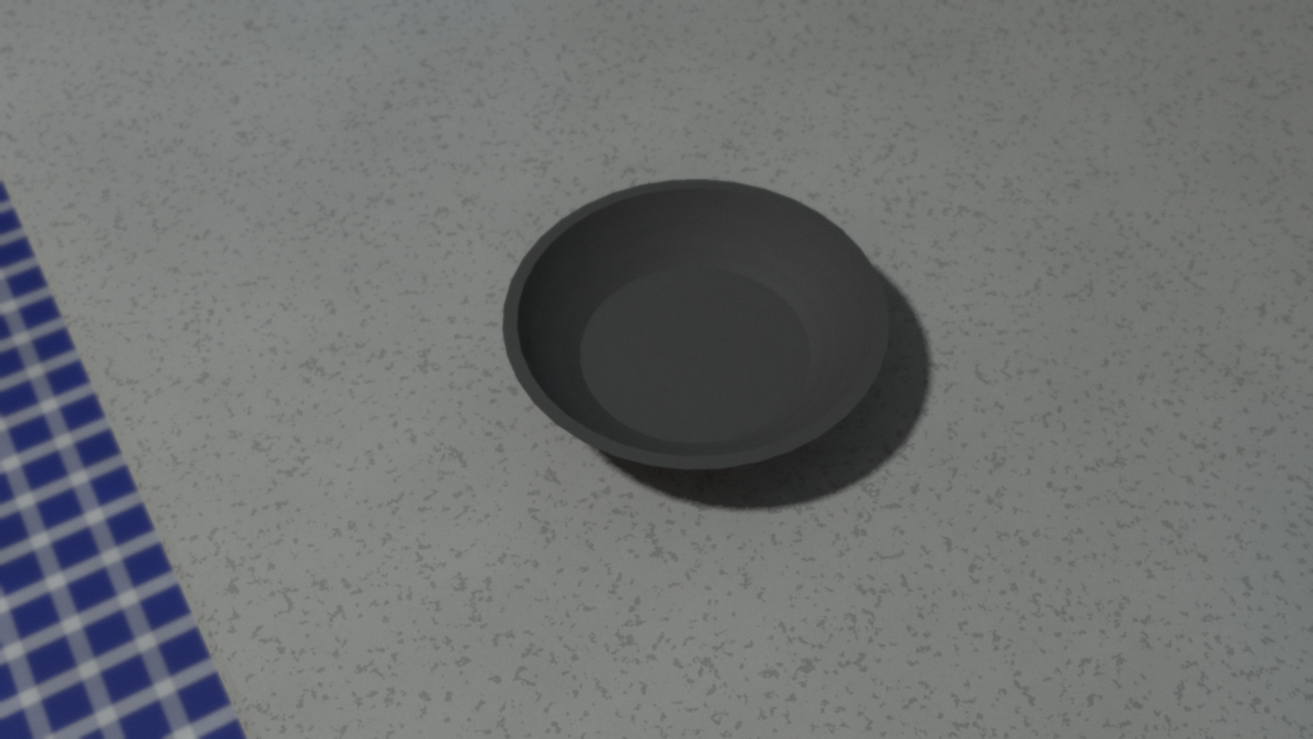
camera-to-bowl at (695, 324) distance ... 314 mm
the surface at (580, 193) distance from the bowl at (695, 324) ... 52 mm
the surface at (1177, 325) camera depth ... 316 mm
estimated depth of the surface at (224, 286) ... 328 mm
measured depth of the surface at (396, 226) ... 339 mm
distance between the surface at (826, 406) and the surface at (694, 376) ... 31 mm
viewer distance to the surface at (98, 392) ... 311 mm
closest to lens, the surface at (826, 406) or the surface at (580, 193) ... The surface at (826, 406)
